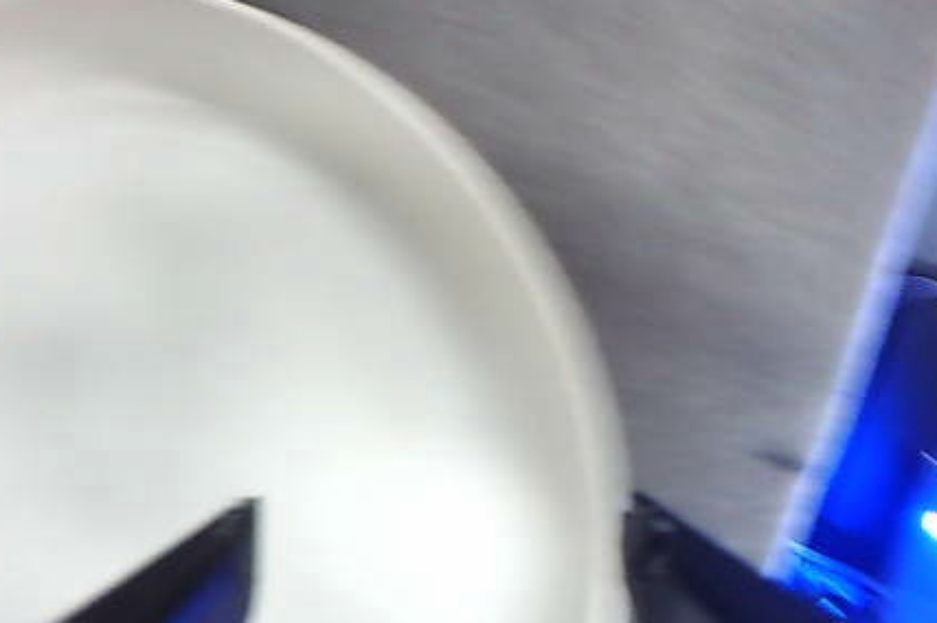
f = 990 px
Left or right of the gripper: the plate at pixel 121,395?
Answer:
left
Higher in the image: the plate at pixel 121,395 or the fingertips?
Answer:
The plate at pixel 121,395
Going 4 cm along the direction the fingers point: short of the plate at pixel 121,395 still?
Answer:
Yes
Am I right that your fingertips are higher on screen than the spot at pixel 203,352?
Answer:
No
